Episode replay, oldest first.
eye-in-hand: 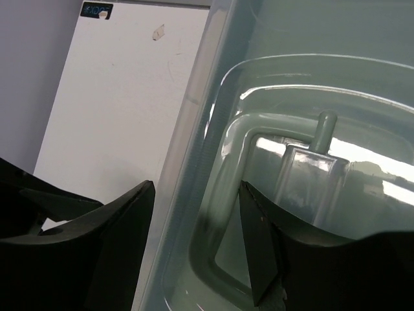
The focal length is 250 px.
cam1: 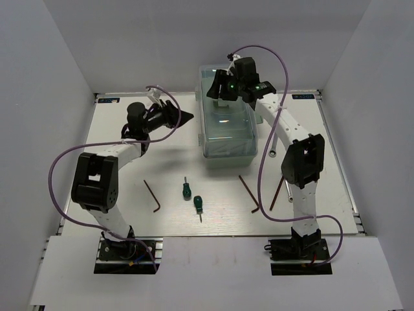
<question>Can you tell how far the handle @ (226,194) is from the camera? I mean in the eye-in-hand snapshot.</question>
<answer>~15.4 centimetres.</answer>
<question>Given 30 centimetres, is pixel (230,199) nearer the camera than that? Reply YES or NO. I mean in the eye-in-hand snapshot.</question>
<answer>YES.</answer>
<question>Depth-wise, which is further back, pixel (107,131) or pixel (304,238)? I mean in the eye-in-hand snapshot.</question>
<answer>Pixel (107,131).</answer>
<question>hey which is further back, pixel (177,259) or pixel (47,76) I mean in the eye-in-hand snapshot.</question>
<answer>Pixel (47,76).</answer>
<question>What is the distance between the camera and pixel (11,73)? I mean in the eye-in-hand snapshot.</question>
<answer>~55.9 centimetres.</answer>
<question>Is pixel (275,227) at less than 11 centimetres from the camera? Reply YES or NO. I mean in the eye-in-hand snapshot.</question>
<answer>YES.</answer>
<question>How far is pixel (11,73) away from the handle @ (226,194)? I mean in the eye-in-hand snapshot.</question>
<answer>~64.1 centimetres.</answer>
